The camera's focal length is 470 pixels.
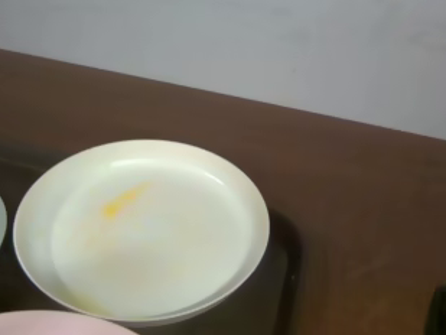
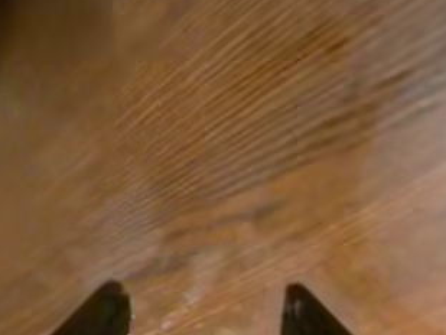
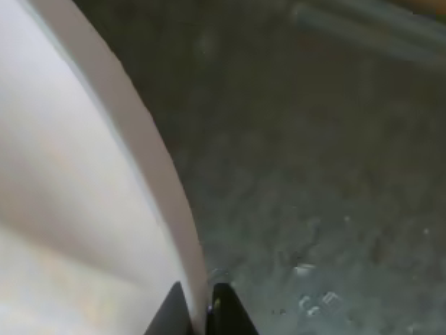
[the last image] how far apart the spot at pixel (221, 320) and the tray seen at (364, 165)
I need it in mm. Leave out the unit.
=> 201
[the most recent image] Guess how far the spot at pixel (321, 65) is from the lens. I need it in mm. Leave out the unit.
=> 250
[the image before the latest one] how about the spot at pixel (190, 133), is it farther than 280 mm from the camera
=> No
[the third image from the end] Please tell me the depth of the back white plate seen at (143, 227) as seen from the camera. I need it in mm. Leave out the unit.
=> 371
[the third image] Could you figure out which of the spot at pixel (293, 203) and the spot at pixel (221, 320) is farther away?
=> spot at pixel (293, 203)
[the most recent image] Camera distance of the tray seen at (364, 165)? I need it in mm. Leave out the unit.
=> 260
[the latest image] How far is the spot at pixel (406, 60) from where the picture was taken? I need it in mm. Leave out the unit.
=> 258
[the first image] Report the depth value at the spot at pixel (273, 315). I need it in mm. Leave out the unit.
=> 328
